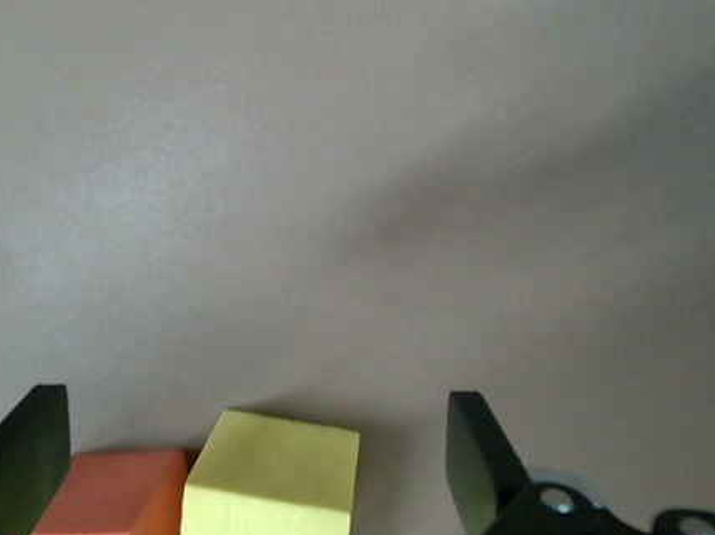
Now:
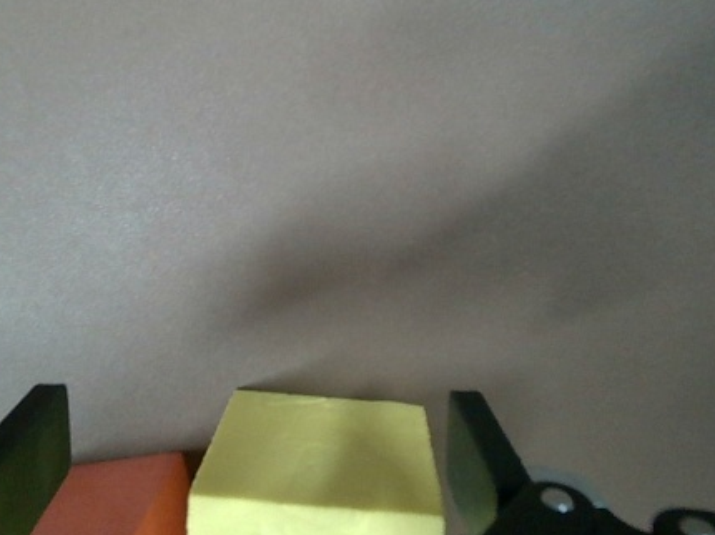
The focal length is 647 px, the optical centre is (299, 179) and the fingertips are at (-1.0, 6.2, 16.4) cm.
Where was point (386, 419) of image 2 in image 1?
[330, 439]
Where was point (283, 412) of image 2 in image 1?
[257, 429]
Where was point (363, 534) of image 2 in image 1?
[303, 523]
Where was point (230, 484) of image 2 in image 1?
[214, 479]
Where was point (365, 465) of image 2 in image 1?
[310, 474]
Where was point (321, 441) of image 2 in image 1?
[282, 451]
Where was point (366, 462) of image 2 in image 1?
[312, 473]
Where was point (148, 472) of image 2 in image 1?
[157, 465]
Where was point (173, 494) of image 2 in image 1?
[175, 482]
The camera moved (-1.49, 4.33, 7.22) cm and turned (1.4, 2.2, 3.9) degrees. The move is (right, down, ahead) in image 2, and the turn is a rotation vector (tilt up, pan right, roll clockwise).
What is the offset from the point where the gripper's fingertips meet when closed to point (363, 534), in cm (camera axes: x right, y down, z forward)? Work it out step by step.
Same point in image 1: (303, 523)
Lens distortion: small
With the camera's turn undone = (303, 523) rotated by (-1.4, -2.2, -3.9) degrees = (302, 543)
Shift in x = 302 - 363 = -61 px
Pixels from centre = 302 - 299 = 3 px
Depth = (focal length × move right - pixels from centre × move ahead) / shift = (647 × (-1.49) - 3 × 7.22) / (-61) = (-964.03 - 21.66) / (-61) = -985.69 / (-61) = 16.2 cm
Right of the camera = (x - centre x) × depth / focal length = (363 - 299) × 16.2 / 647 = 1.6 cm
Down from the camera = (y - centre y) × depth / focal length = (534 - 179) × 16.2 / 647 = 8.9 cm
Offset = (right, down, depth) - fingertips = (1.6, 8.9, 16.2) - (-1.0, 6.2, 16.4) = (2.6, 2.7, -0.2) cm
Between the fingers? no
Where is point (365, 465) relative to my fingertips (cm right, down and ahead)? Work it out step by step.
Same point in image 1: (310, 474)
Lens distortion: small
With the camera's turn undone = (310, 474) rotated by (-1.4, -2.2, -3.9) degrees = (306, 493)
Shift in x = 306 - 365 = -59 px
Pixels from centre = 306 - 299 = 7 px
Depth = (focal length × move right - pixels from centre × move ahead) / shift = (647 × (-1.49) - 7 × 7.22) / (-59) = (-964.03 - 50.54) / (-59) = -1014.57 / (-59) = 17.2 cm
Right of the camera = (x - centre x) × depth / focal length = (365 - 299) × 17.2 / 647 = 1.8 cm
Down from the camera = (y - centre y) × depth / focal length = (465 - 179) × 17.2 / 647 = 7.6 cm
Offset = (right, down, depth) - fingertips = (1.8, 7.6, 17.2) - (-1.0, 6.2, 16.4) = (2.8, 1.4, 0.8) cm
Between the fingers? maybe
